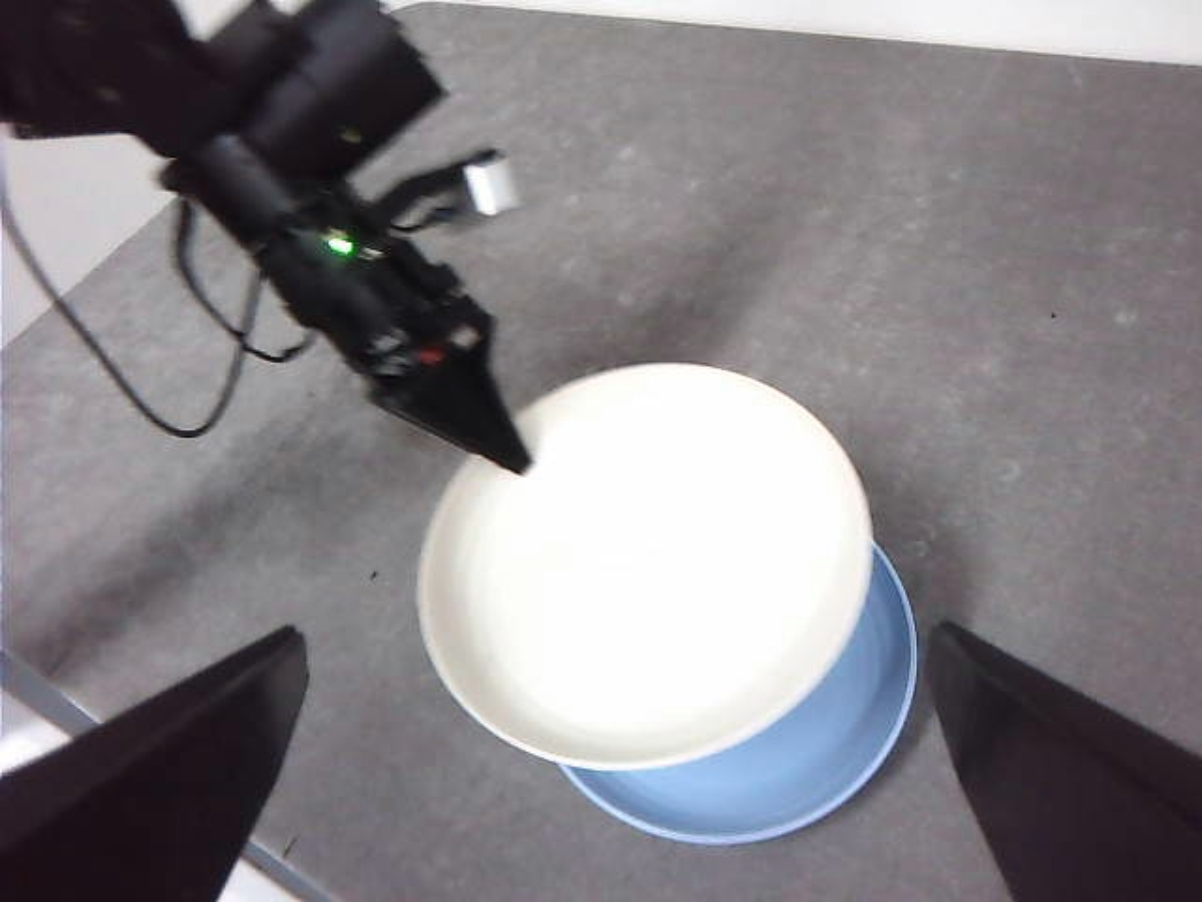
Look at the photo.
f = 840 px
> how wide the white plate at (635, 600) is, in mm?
189
